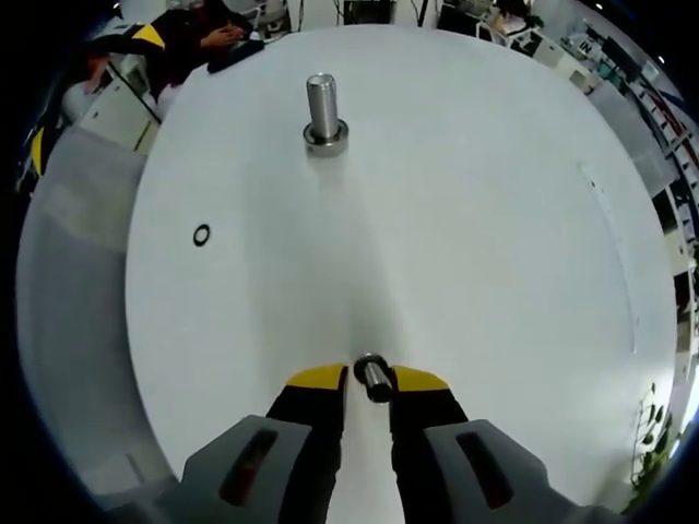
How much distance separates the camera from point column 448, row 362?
13.3cm from the camera.
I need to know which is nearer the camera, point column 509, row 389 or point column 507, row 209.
It looks like point column 509, row 389 is nearer.
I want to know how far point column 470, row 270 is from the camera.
The camera is 14.8cm from point column 470, row 270.
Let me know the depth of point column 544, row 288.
Estimated at 14.5cm.
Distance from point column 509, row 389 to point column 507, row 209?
Close to 14.4cm.
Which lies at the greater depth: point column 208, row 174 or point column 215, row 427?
Point column 208, row 174 is deeper.
